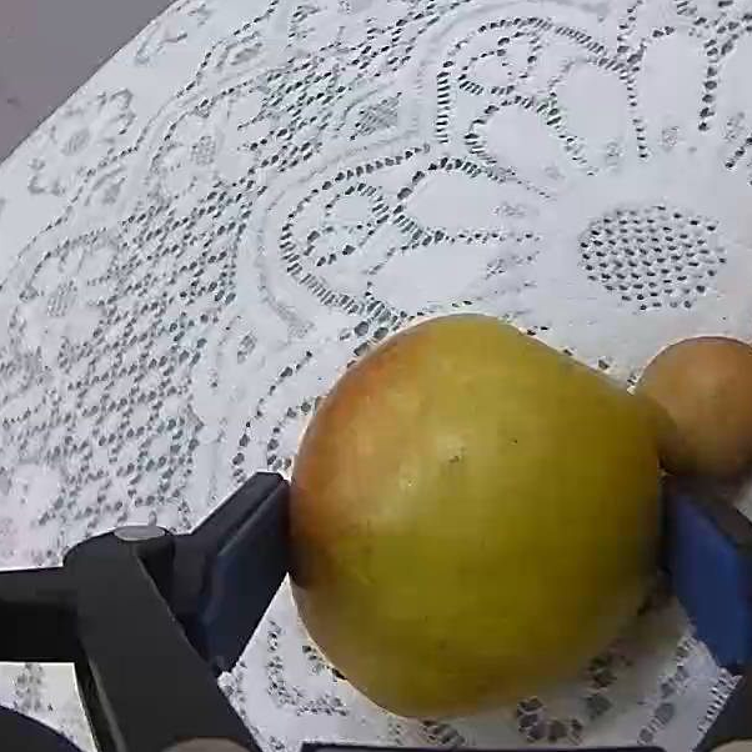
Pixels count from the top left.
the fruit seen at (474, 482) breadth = 5.4 cm
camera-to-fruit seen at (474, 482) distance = 12.3 cm
